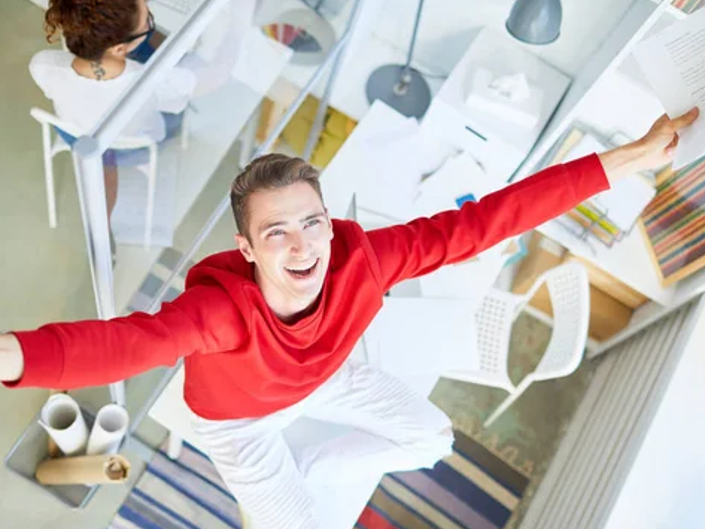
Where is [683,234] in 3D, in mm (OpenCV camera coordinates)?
(1121, -101, 2480)

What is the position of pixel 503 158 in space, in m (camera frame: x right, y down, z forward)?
(0.48, -0.34, 2.30)

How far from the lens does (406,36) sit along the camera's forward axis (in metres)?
2.59

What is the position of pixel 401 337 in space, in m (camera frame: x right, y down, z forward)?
(0.14, 0.21, 2.07)

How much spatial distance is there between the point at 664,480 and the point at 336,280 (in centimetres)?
121

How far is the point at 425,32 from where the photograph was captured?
8.36 ft

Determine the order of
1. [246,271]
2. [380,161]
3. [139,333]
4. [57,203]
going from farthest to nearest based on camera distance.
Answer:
1. [57,203]
2. [380,161]
3. [246,271]
4. [139,333]

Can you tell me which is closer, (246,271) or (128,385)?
(246,271)

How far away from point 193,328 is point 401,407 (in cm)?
76

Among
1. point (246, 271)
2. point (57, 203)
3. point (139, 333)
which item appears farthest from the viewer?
point (57, 203)

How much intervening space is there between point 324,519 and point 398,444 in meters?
0.27

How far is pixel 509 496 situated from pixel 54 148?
2.04 m

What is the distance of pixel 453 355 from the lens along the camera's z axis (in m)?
2.08

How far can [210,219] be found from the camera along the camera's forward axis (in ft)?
7.12

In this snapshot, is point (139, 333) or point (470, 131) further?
point (470, 131)

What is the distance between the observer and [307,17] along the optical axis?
7.10 ft

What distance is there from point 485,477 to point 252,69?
1705 mm

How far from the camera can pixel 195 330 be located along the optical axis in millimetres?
1312

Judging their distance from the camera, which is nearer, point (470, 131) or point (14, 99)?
point (470, 131)

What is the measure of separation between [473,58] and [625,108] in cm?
53

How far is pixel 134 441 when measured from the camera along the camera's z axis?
95.9 inches

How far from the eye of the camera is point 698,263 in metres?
2.37

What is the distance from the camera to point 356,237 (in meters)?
1.57
